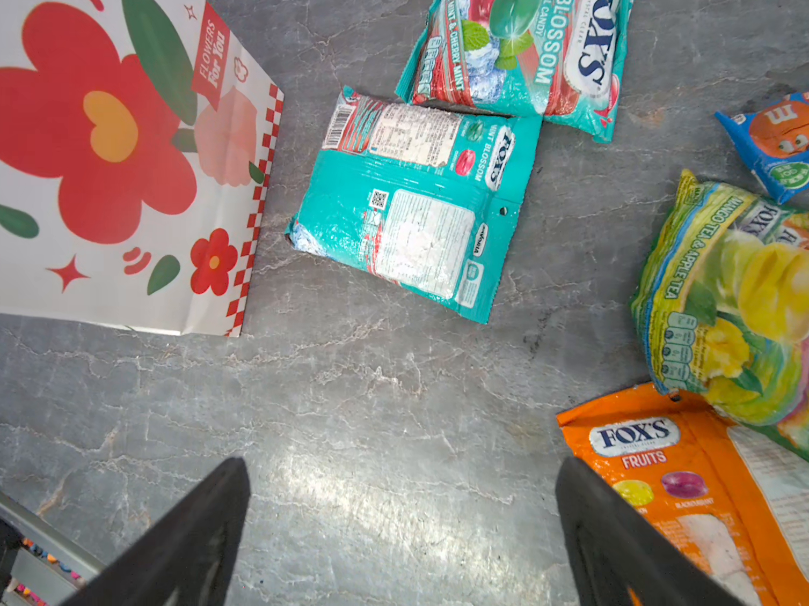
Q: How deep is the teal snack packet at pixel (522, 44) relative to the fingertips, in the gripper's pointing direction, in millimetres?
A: 216
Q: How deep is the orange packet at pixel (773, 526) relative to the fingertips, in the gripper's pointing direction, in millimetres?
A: 33
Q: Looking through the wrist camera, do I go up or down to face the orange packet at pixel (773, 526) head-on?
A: down
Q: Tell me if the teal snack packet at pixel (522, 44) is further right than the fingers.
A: Yes.
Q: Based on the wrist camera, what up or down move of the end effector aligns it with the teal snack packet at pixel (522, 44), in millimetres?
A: 106 up
